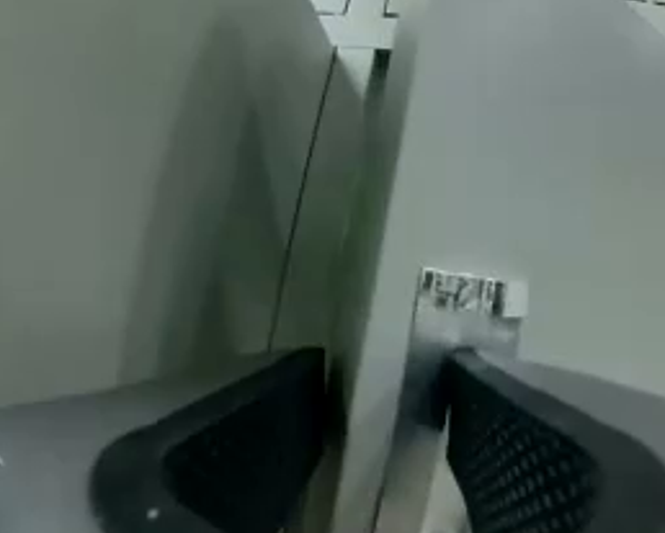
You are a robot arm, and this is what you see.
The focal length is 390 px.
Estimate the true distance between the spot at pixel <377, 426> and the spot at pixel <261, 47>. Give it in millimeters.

The vector from the spot at pixel <377, 426> to the spot at pixel <261, 47> has a length of 165 millimeters.

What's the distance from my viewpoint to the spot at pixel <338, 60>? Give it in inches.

The spot at pixel <338, 60> sits 9.9 inches from the camera.

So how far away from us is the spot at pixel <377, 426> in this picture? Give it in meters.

In camera coordinates, the spot at pixel <377, 426> has a depth of 0.115 meters.

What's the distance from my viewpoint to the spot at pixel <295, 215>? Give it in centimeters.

Seen from the camera, the spot at pixel <295, 215> lies at a depth of 25.8 centimeters.

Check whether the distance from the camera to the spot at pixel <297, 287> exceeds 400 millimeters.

No

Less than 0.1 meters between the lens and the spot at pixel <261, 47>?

No

